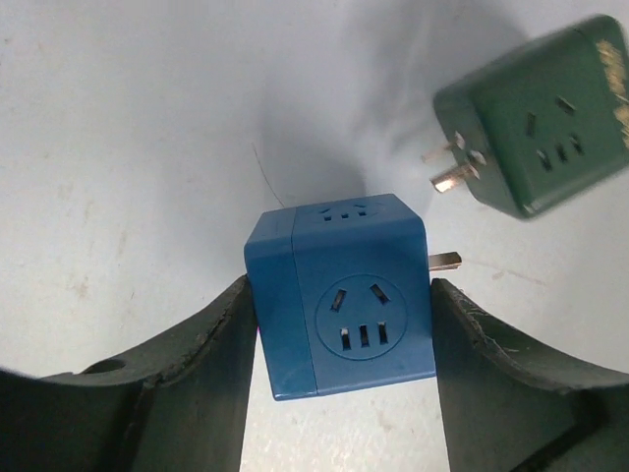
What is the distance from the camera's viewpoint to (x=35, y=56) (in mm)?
187

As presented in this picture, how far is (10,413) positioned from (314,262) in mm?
93

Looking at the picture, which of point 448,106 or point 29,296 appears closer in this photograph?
point 448,106

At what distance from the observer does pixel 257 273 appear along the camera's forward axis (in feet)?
0.437

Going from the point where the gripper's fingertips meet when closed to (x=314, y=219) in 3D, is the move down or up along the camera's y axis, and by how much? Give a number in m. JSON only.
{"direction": "up", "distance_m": 0.024}

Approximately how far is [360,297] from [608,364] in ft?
0.628

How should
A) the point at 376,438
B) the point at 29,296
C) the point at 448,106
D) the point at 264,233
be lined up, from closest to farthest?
the point at 264,233 → the point at 448,106 → the point at 29,296 → the point at 376,438

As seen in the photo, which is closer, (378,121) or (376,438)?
(378,121)

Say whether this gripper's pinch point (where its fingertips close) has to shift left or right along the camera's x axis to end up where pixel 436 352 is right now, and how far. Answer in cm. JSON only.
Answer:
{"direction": "right", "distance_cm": 2.5}

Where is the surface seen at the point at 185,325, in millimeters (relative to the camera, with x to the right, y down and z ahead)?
(-30, 21, 102)

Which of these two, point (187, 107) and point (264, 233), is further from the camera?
point (187, 107)

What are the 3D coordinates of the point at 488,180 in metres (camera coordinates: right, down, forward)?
(0.071, -0.023, 0.167)

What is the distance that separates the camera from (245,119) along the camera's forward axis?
0.194 m

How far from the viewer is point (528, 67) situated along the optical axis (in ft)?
0.454

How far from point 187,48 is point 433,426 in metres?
0.231

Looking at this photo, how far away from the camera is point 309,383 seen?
140mm

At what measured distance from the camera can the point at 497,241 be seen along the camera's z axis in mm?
209

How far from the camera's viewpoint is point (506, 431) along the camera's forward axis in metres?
0.067

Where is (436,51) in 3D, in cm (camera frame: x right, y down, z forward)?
(5.6, -8.4, 18.7)

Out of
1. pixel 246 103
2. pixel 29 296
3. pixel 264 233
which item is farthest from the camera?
pixel 29 296

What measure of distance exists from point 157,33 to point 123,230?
0.290 ft

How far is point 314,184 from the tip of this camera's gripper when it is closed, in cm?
6.8

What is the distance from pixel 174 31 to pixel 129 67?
0.025 meters

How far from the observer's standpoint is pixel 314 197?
0.665 ft

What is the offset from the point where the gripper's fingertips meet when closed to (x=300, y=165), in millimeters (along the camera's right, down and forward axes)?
(-18, -51, 50)

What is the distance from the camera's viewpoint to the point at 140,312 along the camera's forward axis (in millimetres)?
215

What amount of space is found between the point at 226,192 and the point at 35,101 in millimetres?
87
